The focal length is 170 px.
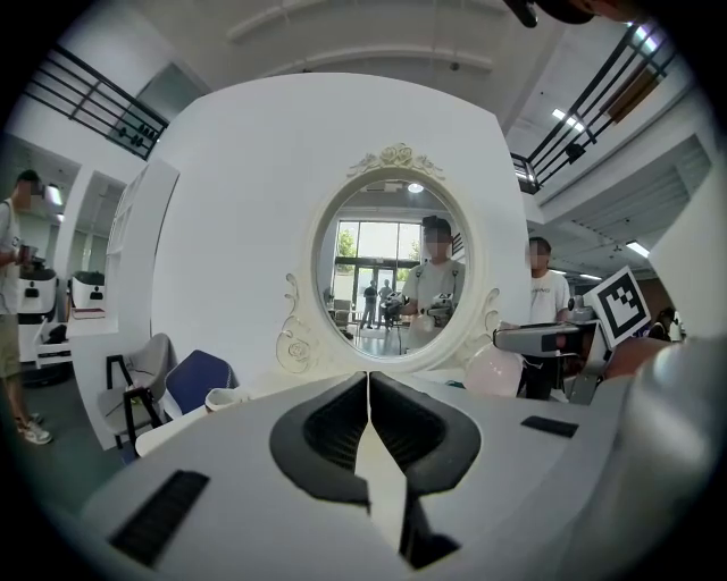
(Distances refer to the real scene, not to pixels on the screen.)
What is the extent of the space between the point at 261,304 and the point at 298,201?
0.35m

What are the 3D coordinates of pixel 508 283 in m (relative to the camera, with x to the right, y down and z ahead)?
(0.428, -0.019, 0.420)

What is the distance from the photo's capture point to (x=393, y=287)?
490 mm

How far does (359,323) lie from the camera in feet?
1.61

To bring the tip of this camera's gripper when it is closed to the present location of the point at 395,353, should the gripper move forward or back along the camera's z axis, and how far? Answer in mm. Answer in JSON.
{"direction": "forward", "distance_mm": 357}

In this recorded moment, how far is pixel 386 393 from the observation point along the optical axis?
0.08 metres

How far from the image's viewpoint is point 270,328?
1.625ft

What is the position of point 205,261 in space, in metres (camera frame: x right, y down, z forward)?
(-0.679, -0.119, 0.572)

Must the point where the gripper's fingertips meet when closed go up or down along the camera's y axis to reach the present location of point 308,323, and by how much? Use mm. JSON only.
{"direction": "down", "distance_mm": 45}

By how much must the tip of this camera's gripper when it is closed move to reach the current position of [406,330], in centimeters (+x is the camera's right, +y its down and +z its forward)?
(11.1, 6.4, 36.1)

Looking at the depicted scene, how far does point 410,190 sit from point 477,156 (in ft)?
0.98

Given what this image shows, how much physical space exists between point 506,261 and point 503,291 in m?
0.09

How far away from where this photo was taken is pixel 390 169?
461mm

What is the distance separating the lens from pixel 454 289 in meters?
0.44

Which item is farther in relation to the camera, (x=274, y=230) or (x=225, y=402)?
(x=274, y=230)

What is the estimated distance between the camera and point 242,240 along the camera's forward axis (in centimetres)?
53.2

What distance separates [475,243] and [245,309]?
0.74 metres

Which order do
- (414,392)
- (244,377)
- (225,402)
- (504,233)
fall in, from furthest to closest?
1. (244,377)
2. (504,233)
3. (225,402)
4. (414,392)

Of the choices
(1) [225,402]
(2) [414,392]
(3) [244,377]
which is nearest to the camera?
(2) [414,392]

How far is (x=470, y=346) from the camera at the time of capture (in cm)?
40.1

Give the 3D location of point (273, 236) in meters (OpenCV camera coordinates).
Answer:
(-0.294, -0.172, 0.504)

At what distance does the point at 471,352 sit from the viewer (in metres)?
0.40

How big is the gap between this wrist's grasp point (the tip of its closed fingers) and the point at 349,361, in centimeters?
37.5

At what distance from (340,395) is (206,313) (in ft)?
2.67

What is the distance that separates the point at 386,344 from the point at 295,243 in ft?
1.31

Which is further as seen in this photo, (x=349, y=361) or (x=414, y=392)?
(x=349, y=361)
